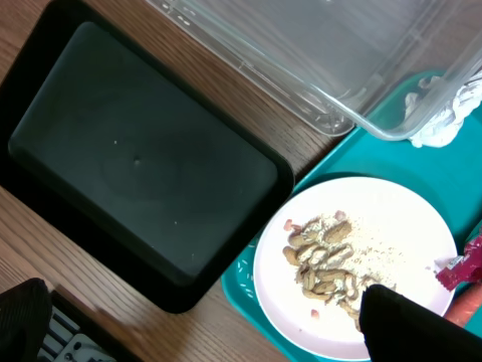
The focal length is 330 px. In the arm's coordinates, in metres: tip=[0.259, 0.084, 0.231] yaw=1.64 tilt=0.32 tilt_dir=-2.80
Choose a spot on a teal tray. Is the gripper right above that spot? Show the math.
Teal tray: pixel (459, 174)
Going straight down, the gripper lands at: (226, 181)
Error right in the picture: about 0.217 m
Error up in the picture: about 0.012 m
Picture right, in the arm's axes = (cos(yaw), sin(yaw)) = (cos(1.64), sin(1.64)) = (-0.069, 0.998)
Picture up, in the arm's axes = (-sin(yaw), cos(yaw)) = (-0.998, -0.069)
Move = error right * picture right + error up * picture up = 0.217 * (-0.069, 0.998) + 0.012 * (-0.998, -0.069) = (-0.027, 0.216) m
New position = tip + move = (0.259, 0.084) + (-0.027, 0.216) = (0.232, 0.300) m
Distance to move = sqrt((-0.027)^2 + 0.216^2) = 0.218 m
Lined up (within 0.02 m)? 0.218 >= 0.02, so no
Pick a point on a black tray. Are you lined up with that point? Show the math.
Black tray: pixel (103, 142)
Going straight down, the gripper lands at: (226, 181)
Error right in the picture: about -0.127 m
Error up in the picture: about 0.038 m
Picture right, in the arm's axes = (cos(yaw), sin(yaw)) = (cos(1.64), sin(1.64)) = (-0.069, 0.998)
Picture up, in the arm's axes = (-sin(yaw), cos(yaw)) = (-0.998, -0.069)
Move = error right * picture right + error up * picture up = -0.127 * (-0.069, 0.998) + 0.038 * (-0.998, -0.069) = (-0.029, -0.129) m
New position = tip + move = (0.259, 0.084) + (-0.029, -0.129) = (0.230, -0.045) m
Distance to move = sqrt((-0.029)^2 + (-0.129)^2) = 0.132 m
Lined up (within 0.02 m)? 0.132 >= 0.02, so no
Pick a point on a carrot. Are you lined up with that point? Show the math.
Carrot: pixel (470, 301)
Going straight down, the gripper lands at: (226, 181)
Error right in the picture: about 0.233 m
Error up in the picture: about -0.107 m
Picture right, in the arm's axes = (cos(yaw), sin(yaw)) = (cos(1.64), sin(1.64)) = (-0.069, 0.998)
Picture up, in the arm's axes = (-sin(yaw), cos(yaw)) = (-0.998, -0.069)
Move = error right * picture right + error up * picture up = 0.233 * (-0.069, 0.998) + (-0.107) * (-0.998, -0.069) = (0.091, 0.240) m
New position = tip + move = (0.259, 0.084) + (0.091, 0.240) = (0.350, 0.324) m
Distance to move = sqrt(0.091^2 + 0.240^2) = 0.257 m
Lined up (within 0.02 m)? 0.257 >= 0.02, so no
